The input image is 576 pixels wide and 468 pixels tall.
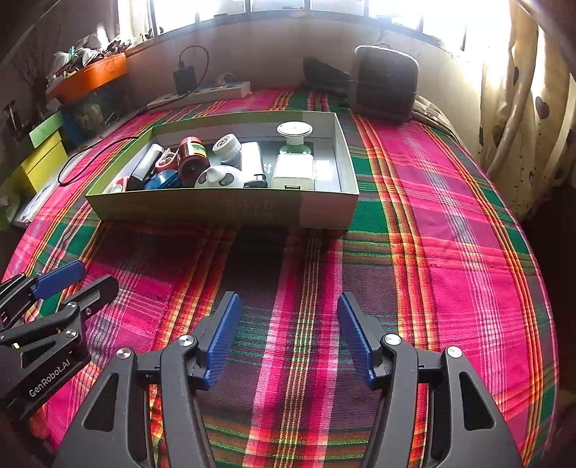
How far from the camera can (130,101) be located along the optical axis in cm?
46.0

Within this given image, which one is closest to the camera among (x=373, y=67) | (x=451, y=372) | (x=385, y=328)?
(x=451, y=372)

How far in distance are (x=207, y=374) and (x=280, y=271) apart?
0.085m

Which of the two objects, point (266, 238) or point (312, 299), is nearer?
point (312, 299)

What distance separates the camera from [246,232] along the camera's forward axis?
160mm

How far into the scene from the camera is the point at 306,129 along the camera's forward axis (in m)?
0.193

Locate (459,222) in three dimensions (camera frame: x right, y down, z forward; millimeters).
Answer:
(167, -18, 166)

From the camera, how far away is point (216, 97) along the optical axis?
391 millimetres

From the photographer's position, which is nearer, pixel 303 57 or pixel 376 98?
pixel 376 98

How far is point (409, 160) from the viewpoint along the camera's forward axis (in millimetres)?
229

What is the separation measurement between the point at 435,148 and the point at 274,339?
13.53 inches

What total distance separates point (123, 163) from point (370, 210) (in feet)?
0.872

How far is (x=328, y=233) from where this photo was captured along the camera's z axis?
6.21 inches

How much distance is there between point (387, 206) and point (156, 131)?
0.298m

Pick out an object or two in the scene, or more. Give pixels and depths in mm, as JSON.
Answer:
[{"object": "olive cardboard box", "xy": [223, 208], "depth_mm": 150}, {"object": "white charger", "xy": [292, 171], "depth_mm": 170}, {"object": "dark speaker-like box", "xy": [385, 83], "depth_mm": 264}, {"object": "green-and-white knob", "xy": [294, 135], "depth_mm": 186}, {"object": "dark red canister", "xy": [192, 156], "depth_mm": 171}]

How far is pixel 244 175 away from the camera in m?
0.178

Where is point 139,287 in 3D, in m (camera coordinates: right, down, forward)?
(-0.105, 0.033, 0.130)

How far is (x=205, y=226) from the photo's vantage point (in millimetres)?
164
